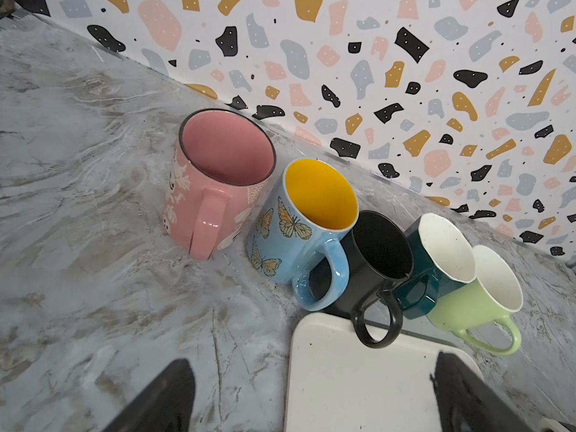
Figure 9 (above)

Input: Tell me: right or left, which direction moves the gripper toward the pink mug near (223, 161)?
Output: left
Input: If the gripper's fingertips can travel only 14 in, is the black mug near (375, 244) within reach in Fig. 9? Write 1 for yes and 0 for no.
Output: 1
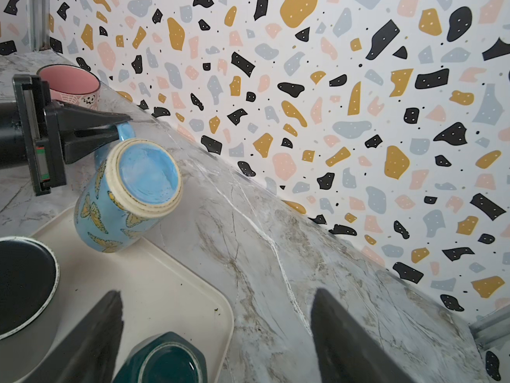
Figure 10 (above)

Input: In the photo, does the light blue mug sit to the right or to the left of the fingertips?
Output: left
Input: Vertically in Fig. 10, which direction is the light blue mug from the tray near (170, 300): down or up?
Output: up
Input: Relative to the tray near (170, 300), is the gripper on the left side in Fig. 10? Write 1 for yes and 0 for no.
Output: 0
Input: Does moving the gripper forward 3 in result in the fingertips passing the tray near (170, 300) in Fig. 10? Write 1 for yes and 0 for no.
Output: 0
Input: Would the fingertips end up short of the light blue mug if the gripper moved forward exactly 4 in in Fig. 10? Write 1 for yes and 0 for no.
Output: 1
